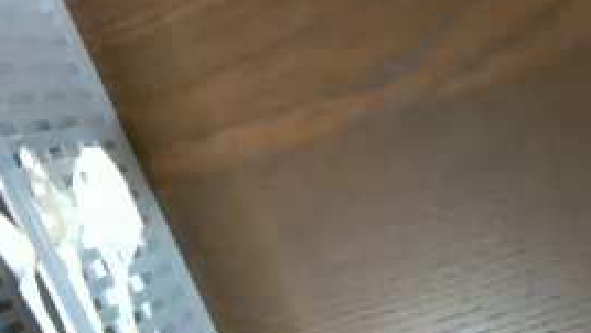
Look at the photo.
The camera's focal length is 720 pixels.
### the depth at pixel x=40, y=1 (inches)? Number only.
15.1

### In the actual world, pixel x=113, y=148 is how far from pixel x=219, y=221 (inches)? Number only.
2.5

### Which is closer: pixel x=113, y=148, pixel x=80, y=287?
pixel x=80, y=287

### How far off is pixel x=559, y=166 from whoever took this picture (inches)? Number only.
12.1

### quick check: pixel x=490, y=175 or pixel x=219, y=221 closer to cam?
pixel x=490, y=175

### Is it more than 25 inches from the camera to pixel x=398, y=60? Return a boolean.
false

